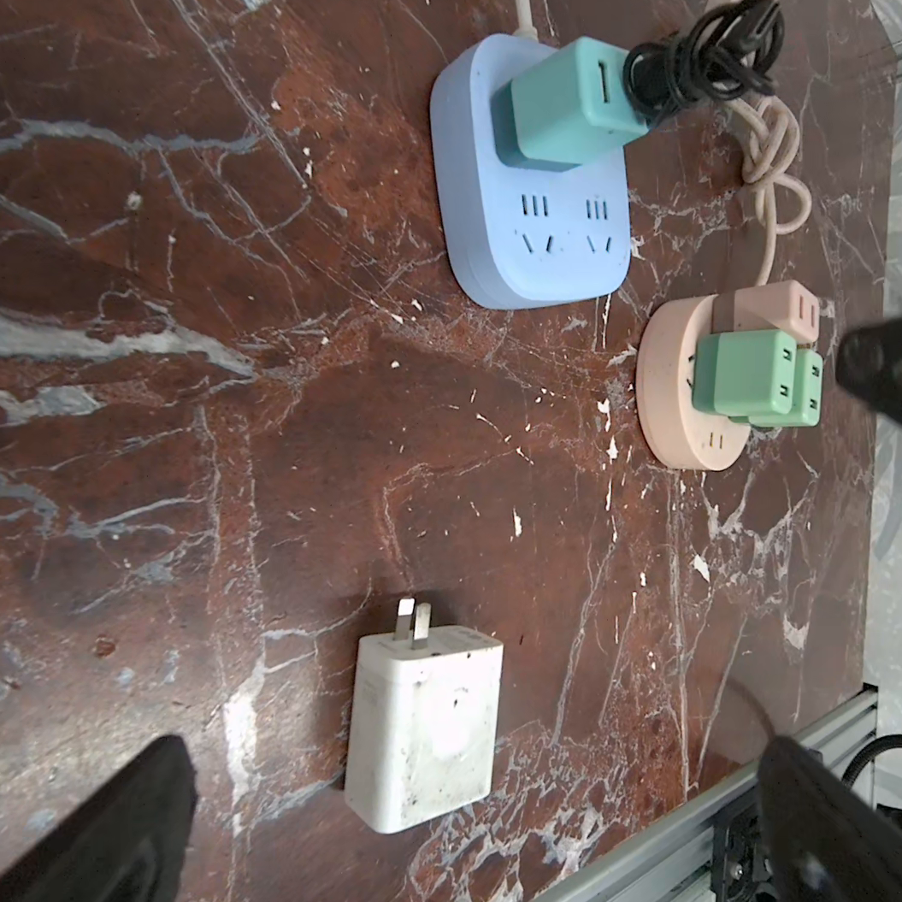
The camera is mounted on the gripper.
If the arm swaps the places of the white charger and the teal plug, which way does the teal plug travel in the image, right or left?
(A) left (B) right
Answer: A
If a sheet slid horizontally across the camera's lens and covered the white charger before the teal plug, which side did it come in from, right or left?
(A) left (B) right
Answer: A
